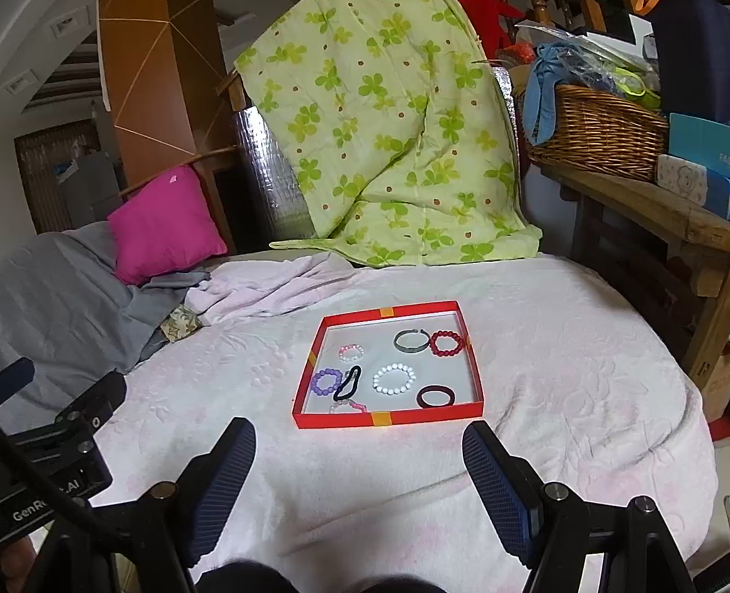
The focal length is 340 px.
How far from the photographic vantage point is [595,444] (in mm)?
326

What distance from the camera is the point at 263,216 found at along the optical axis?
1290mm

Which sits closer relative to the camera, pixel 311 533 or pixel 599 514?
pixel 599 514

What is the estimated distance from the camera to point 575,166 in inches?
26.52

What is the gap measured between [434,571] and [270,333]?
1.888 ft

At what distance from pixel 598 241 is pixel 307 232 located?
113.5cm

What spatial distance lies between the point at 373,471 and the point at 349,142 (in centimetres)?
98.2

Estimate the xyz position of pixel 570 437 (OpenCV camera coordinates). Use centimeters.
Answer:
(26.9, 17.4, 34.8)

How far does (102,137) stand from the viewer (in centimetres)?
331.2

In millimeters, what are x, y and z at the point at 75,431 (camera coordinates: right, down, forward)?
(-124, 53, 95)

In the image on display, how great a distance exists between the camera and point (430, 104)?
964mm

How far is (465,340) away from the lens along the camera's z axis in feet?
1.797

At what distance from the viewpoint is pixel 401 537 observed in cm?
29.0

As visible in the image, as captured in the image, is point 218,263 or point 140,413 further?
point 218,263

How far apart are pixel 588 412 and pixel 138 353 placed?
98.1cm

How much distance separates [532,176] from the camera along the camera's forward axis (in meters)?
1.067

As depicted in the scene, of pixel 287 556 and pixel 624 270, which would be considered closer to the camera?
pixel 287 556

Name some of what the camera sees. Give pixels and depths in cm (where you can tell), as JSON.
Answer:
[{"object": "metal cuff", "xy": [411, 350], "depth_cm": 56.0}, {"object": "maroon bangle", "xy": [435, 388]}, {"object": "red tray", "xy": [389, 418], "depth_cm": 42.2}, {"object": "wicker basket", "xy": [596, 137], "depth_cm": 59.4}, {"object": "wooden bench", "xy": [679, 219]}]
